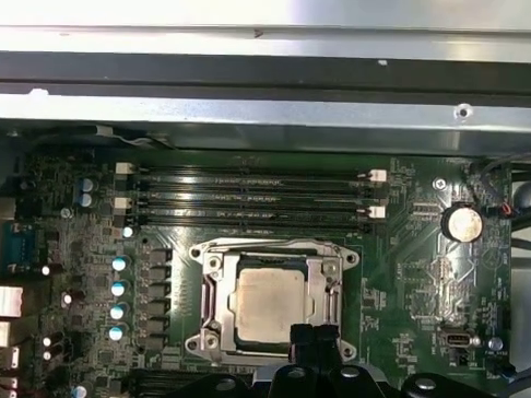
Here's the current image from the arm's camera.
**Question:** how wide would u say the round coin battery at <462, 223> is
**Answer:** 24 millimetres

